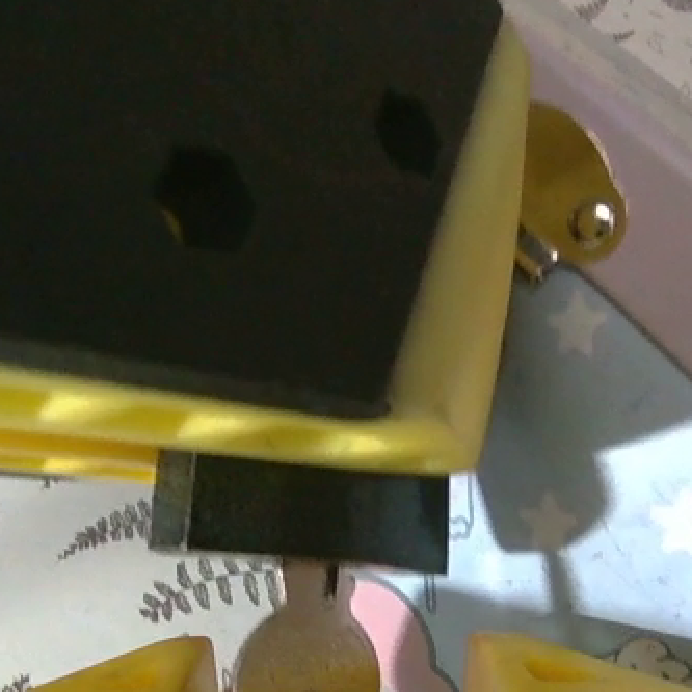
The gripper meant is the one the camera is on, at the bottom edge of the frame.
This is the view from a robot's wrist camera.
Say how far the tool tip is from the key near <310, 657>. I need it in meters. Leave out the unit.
0.014

